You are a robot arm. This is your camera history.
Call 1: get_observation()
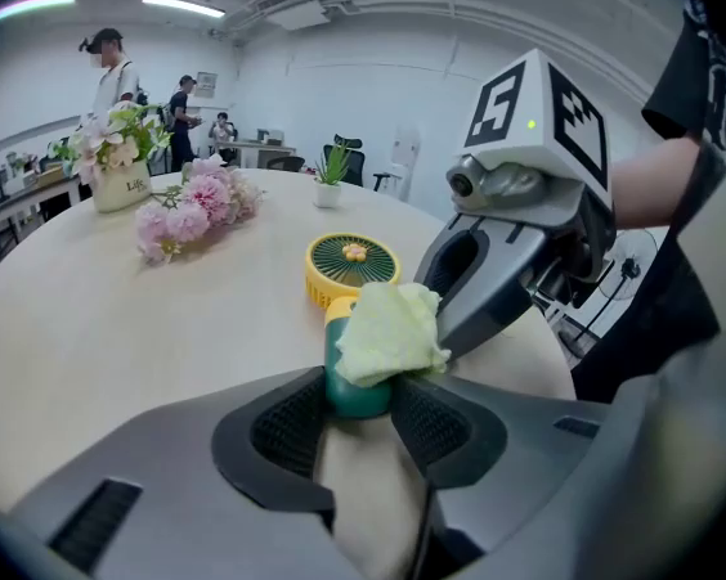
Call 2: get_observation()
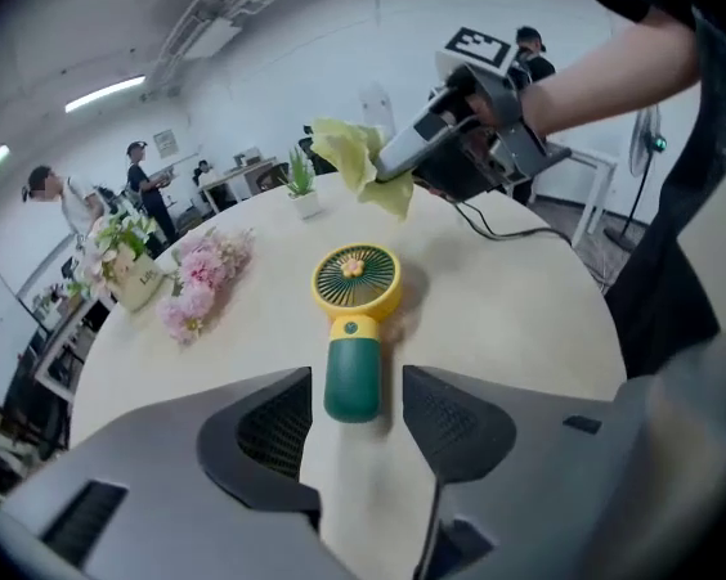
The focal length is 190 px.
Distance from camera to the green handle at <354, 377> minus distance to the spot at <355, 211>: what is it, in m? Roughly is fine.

-0.23m

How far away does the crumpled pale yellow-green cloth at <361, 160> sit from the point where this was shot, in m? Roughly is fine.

0.14m

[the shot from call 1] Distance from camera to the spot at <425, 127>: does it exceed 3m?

No

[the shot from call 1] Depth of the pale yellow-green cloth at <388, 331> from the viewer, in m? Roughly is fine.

0.09m

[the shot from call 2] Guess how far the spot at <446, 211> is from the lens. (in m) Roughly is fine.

0.29m

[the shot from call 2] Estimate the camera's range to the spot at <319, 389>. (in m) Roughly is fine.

0.14m

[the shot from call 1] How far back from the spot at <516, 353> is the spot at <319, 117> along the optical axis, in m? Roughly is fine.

2.16m

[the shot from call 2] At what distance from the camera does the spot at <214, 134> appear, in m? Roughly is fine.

2.64m

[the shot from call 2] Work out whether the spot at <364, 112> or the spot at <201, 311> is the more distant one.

The spot at <364, 112>

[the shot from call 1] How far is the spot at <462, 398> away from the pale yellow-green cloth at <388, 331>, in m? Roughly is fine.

0.04m

